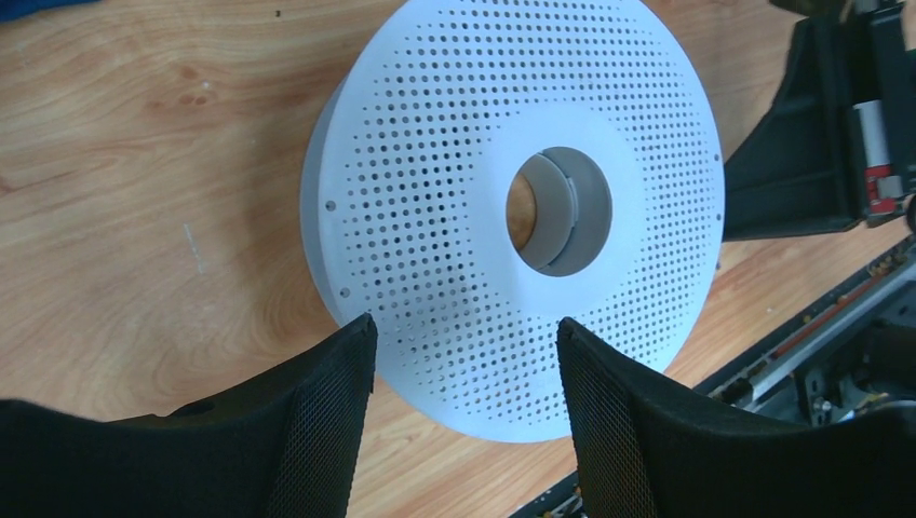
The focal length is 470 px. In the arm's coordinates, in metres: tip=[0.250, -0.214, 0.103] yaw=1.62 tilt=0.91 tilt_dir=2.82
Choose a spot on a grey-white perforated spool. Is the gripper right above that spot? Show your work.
Grey-white perforated spool: at (487, 81)
Going straight down, the gripper lands at: (432, 308)
Error right in the picture ≈ 0.019 m
Error up in the picture ≈ 0.086 m
Picture right, in the arm's axes = (cos(yaw), sin(yaw)) = (cos(1.62), sin(1.62)) = (-0.049, 0.999)
Picture up, in the arm's axes = (-sin(yaw), cos(yaw)) = (-0.999, -0.049)
Move = error right × picture right + error up × picture up = 0.019 × (-0.049, 0.999) + 0.086 × (-0.999, -0.049) = (-0.087, 0.015) m
Goal = tip + move = (0.250, -0.214) + (-0.087, 0.015) = (0.163, -0.199) m
Distance to move = √((-0.087)² + 0.015²) = 0.088 m
Lined up (within 0.02 m)? 0.088 ≥ 0.02, so no
